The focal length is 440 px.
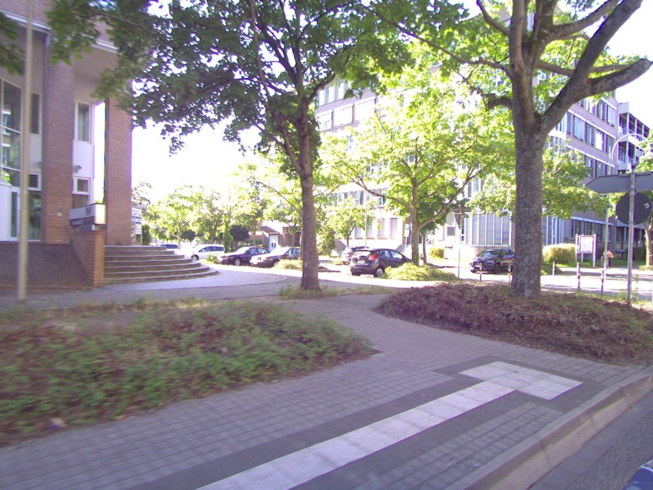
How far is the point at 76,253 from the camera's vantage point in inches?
499

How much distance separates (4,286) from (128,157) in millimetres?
10159

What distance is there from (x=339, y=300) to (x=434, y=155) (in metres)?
12.2

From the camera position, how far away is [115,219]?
1796cm

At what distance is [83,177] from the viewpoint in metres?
20.4

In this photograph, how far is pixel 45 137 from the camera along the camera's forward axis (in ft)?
45.3

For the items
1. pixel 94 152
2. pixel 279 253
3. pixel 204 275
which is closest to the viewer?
pixel 204 275

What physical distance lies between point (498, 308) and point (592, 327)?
1.32 m

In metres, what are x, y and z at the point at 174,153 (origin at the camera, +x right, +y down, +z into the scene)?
(-4.06, -2.36, 11.63)

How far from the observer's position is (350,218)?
1646 inches

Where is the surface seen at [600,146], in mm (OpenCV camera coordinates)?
(31964, -11046, 53882)

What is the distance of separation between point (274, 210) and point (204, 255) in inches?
517

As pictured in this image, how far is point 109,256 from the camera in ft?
43.6

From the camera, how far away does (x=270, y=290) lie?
1145 centimetres

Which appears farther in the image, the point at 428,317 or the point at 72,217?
the point at 72,217

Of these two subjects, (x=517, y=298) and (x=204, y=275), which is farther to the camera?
(x=204, y=275)

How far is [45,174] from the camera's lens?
13780 mm

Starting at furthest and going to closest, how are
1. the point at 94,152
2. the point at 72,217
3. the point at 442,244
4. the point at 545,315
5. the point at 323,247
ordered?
1. the point at 323,247
2. the point at 442,244
3. the point at 94,152
4. the point at 72,217
5. the point at 545,315

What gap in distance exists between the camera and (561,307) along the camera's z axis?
24.6ft

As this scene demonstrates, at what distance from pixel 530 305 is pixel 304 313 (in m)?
3.74

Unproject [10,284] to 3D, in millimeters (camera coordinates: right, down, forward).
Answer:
(-7188, 869, 9649)

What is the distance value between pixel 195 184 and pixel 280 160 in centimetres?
2782

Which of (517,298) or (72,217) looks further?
(72,217)
